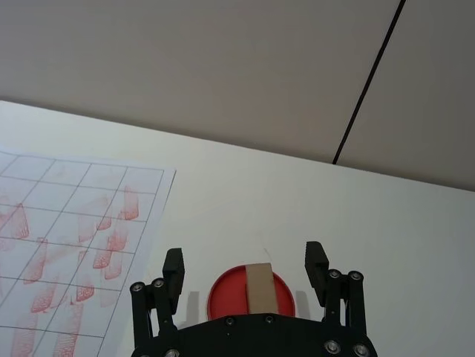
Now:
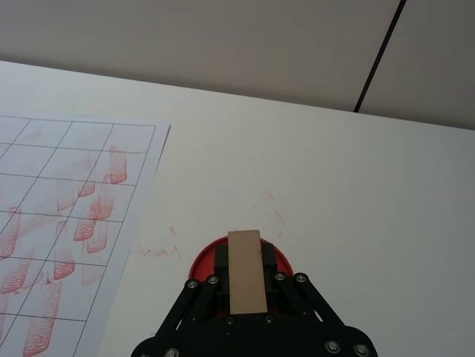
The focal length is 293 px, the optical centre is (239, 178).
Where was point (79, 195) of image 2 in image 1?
[98, 229]
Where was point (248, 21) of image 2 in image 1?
[245, 87]
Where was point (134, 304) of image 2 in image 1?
hidden
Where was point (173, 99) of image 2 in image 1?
[178, 146]
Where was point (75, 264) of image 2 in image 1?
[94, 288]
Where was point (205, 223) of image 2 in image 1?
[204, 256]
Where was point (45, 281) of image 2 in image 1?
[69, 302]
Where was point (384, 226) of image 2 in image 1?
[353, 262]
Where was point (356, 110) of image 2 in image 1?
[334, 162]
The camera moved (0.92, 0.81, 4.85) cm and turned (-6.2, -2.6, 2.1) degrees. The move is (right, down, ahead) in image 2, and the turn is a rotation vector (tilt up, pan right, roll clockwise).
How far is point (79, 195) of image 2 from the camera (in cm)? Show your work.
In image 1: (98, 229)
Lens distortion: small
Corrected for the turn = (98, 229) rotated by (6.2, 2.6, -2.1) degrees = (117, 201)
Disparity in x = 117 - 79 = 38 px
Pixels from centre = 117 - 239 = -122 px
Depth = (focal length * move right - pixels from centre * move ahead) / disparity = (293 * 0.92 - (-122) * 4.85) / 38 = (269.56 - (-591.7)) / 38 = 861.26 / 38 = 22.7 cm
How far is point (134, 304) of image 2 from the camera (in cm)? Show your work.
In image 1: hidden, so can't triangulate
Depth ~ 18.4 cm
